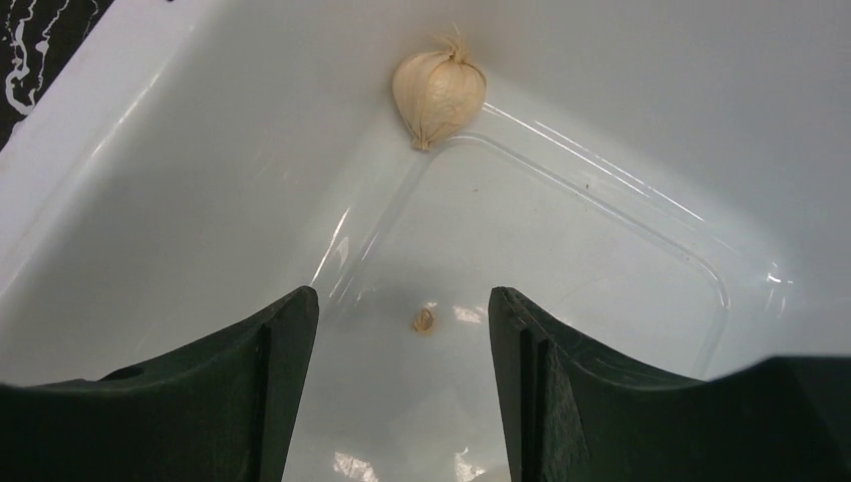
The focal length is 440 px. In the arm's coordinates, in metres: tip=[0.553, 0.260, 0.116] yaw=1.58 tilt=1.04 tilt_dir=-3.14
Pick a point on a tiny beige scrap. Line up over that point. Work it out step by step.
Tiny beige scrap: at (422, 319)
Where the gripper would land: (405, 304)
Offset right in the image ≈ 0.010 m
Offset up in the image ≈ -0.008 m
Image right, in the arm's axes = (cos(yaw), sin(yaw)) = (cos(1.58), sin(1.58)) = (-0.009, 1.000)
Image up, in the arm's axes = (-sin(yaw), cos(yaw)) = (-1.000, -0.009)
Move = offset right * image right + offset up * image up = 0.010 * (-0.009, 1.000) + (-0.008) * (-1.000, -0.009) = (0.008, 0.010) m
Target = tip + move = (0.553, 0.260) + (0.008, 0.010) = (0.561, 0.270) m
Length of the move = sqrt(0.008^2 + 0.010^2) = 0.013 m
Lined up already (within 0.02 m)? 0.013 < 0.02, so yes
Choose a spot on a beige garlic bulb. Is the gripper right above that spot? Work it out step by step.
Beige garlic bulb: at (437, 92)
Where the gripper would land: (405, 304)
Offset right in the image ≈ 0.017 m
Offset up in the image ≈ 0.103 m
Image right, in the arm's axes = (cos(yaw), sin(yaw)) = (cos(1.58), sin(1.58)) = (-0.009, 1.000)
Image up, in the arm's axes = (-sin(yaw), cos(yaw)) = (-1.000, -0.009)
Move = offset right * image right + offset up * image up = 0.017 * (-0.009, 1.000) + 0.103 * (-1.000, -0.009) = (-0.103, 0.016) m
Target = tip + move = (0.553, 0.260) + (-0.103, 0.016) = (0.450, 0.276) m
Length of the move = sqrt((-0.103)^2 + 0.016^2) = 0.104 m
Lined up (within 0.02 m)? 0.104 >= 0.02, so no
